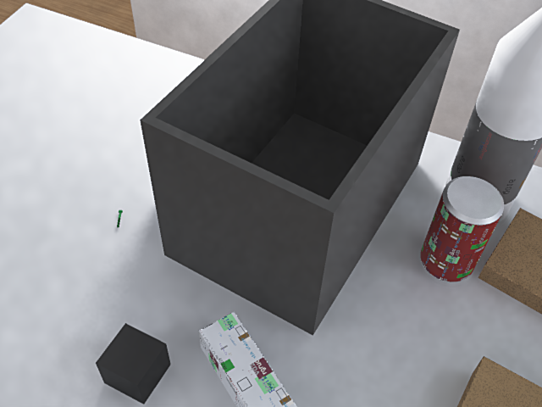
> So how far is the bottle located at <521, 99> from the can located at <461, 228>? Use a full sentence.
distance from the bottle located at <521, 99> to the can located at <461, 228> is roughly 14.5 centimeters
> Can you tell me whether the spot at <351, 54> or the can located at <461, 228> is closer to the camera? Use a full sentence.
Weighing the spot at <351, 54> against the can located at <461, 228> for camera distance, the nearer is the can located at <461, 228>.
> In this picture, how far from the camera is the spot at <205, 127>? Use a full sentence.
The image puts the spot at <205, 127> at a depth of 68.8 centimeters.
